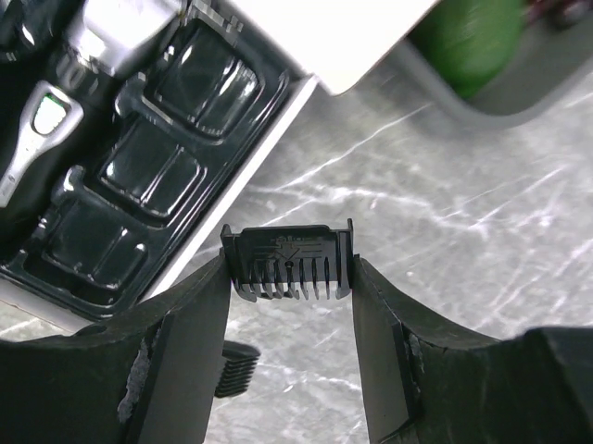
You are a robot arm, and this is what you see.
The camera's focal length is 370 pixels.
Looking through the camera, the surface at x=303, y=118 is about 267mm away.
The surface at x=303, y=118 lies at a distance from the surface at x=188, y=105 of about 92mm.
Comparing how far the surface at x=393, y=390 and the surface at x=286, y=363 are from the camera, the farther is the surface at x=286, y=363.
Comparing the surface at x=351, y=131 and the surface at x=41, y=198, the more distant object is the surface at x=351, y=131.
